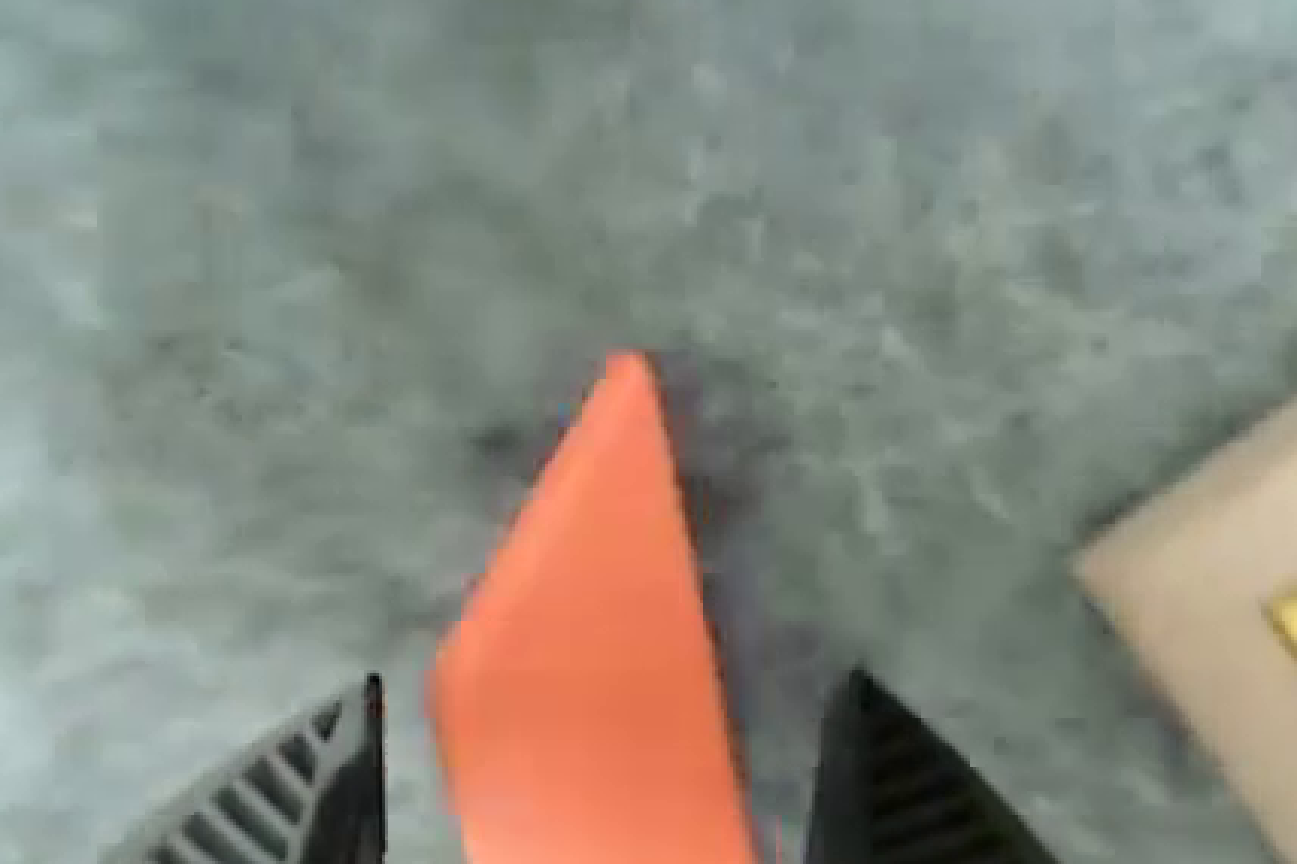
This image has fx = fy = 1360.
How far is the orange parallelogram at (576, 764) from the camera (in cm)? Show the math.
True size ≈ 2.4 cm
Endpoints: (449, 792), (731, 732)
Apparent size = √((731 − 449)² + (792 − 732)²) = 288 px
Depth = focal length × true size / apparent size = 1360 × 2.4 / 288 = 11.3 cm
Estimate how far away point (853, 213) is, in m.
0.116
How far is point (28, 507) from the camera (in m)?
0.129
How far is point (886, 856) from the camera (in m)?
0.100
